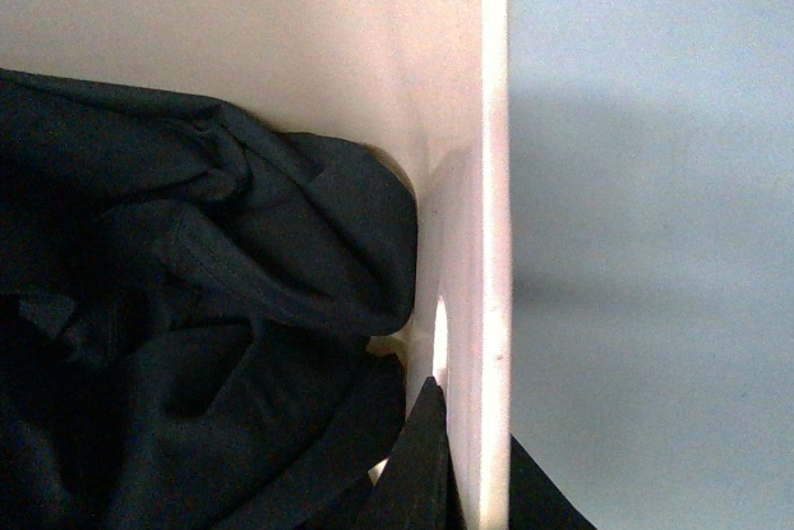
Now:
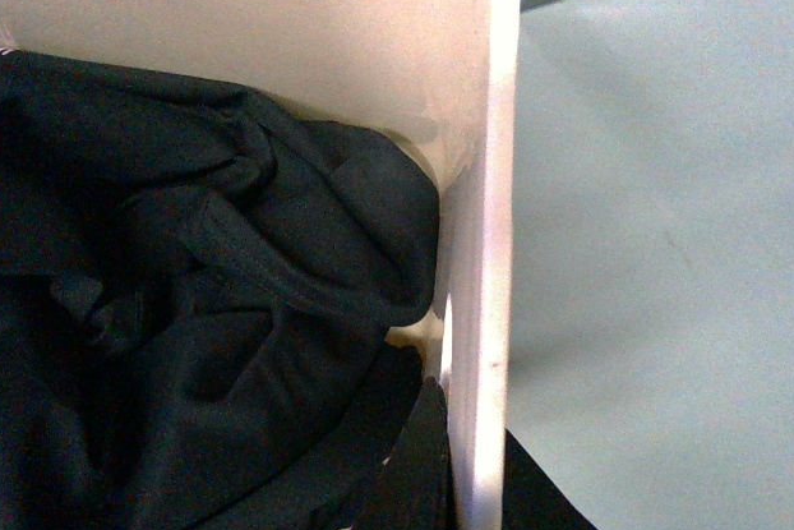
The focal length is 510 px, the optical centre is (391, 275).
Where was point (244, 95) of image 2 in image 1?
moved
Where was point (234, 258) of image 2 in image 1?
moved
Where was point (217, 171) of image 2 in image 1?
moved
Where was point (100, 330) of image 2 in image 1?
moved
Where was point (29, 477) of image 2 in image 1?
moved
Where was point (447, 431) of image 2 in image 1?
on the gripper
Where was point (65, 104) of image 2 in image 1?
moved
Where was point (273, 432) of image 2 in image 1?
moved
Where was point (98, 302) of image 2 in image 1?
moved
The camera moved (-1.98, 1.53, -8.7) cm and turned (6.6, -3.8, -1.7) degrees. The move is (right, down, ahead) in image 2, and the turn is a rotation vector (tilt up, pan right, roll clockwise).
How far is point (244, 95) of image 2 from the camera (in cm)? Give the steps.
In image 1: it moved, so can't triangulate
Depth by eye ≈ 21.0 cm
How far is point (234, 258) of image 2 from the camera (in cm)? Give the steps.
In image 1: it moved, so can't triangulate
Depth by eye ≈ 19.8 cm
